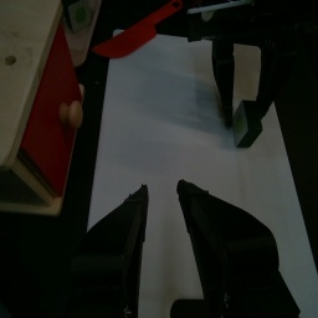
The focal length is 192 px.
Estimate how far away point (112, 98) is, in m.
0.290
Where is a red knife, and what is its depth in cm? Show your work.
Location: (137, 36)
Edge pixels: (136, 24), (147, 42)
Apparent size = √((147 − 136)² + (42 − 24)²) = 21 px
Real size ≈ 3.7 cm
Distance = focal length × real size ÷ apparent size = 192 × 3.7 ÷ 21 = 33.8 cm
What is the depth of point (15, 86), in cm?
15.4
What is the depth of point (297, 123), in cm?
31.1
